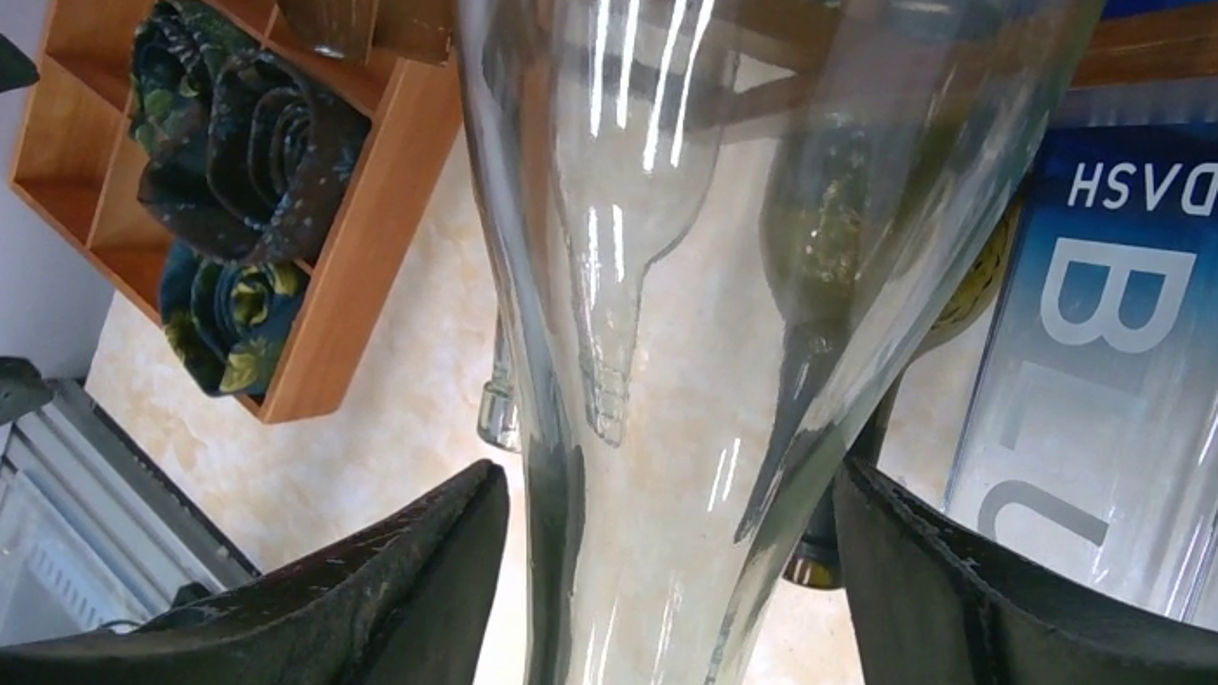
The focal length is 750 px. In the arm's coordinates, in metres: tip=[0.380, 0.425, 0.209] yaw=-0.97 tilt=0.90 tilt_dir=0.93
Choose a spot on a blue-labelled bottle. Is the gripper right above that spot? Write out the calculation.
Blue-labelled bottle: at (1154, 346)
Going straight down, the gripper lands at: (844, 404)
Error right in the picture ≈ 0.085 m
Error up in the picture ≈ 0.025 m
Picture right, in the arm's axes = (cos(yaw), sin(yaw)) = (cos(-0.97), sin(-0.97)) = (0.565, -0.825)
Picture up, in the arm's axes = (-sin(yaw), cos(yaw)) = (0.825, 0.565)
Move = error right * picture right + error up * picture up = 0.085 * (0.565, -0.825) + 0.025 * (0.825, 0.565) = (0.069, -0.056) m
New position = tip + move = (0.380, 0.425) + (0.069, -0.056) = (0.449, 0.369) m
Distance to move = sqrt(0.069^2 + (-0.056)^2) = 0.089 m
Lined up (within 0.02 m)? 0.089 >= 0.02, so no
